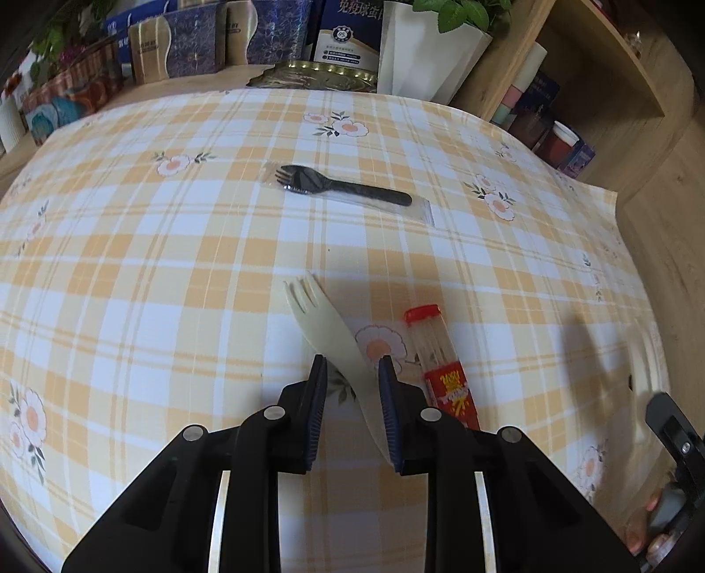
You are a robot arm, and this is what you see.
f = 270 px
the depth at the point at [219, 475], in centimetres? Answer: 6.3
Give the depth of the point at [257, 247] relative to the camera. I need it in centimetres. Answer: 15.5
Compute the depth of the point at [405, 101] in camera coordinates. I need it in centimetres. Answer: 31.5
Looking at this photo, what's the depth of the point at [123, 256], in centimetres? Answer: 13.0
Depth to the point at [313, 375], please. I need it in centimetres. Answer: 10.6
